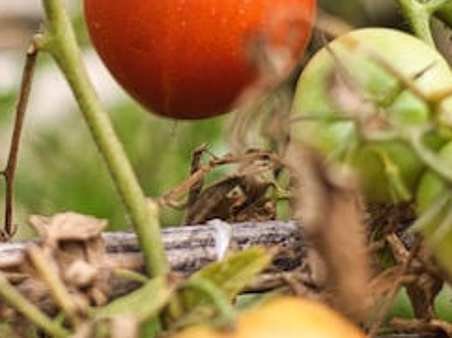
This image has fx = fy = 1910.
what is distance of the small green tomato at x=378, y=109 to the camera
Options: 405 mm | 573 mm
573 mm
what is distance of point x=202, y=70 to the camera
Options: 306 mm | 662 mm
662 mm
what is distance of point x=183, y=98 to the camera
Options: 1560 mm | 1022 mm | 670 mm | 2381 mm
670 mm
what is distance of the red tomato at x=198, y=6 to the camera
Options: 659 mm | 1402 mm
659 mm
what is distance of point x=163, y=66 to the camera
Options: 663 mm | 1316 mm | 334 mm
663 mm
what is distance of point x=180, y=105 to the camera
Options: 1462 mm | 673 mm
673 mm
